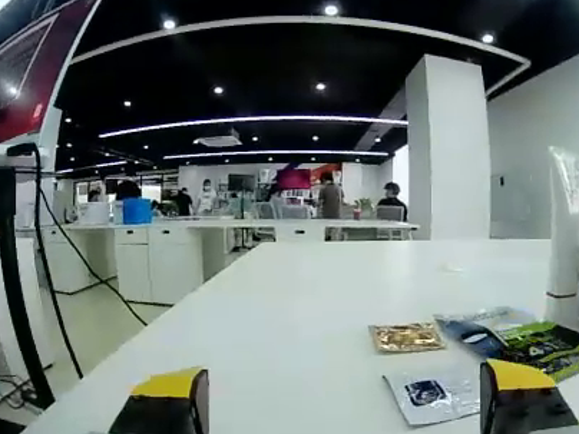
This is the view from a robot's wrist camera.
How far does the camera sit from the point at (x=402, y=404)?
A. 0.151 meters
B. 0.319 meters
A
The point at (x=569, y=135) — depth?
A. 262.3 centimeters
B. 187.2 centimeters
B
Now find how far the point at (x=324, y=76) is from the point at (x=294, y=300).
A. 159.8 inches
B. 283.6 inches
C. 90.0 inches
A
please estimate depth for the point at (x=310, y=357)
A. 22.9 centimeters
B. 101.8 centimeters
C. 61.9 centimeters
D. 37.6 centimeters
A
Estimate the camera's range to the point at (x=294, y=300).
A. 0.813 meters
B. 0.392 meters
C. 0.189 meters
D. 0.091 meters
B
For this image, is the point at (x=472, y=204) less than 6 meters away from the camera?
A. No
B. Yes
B
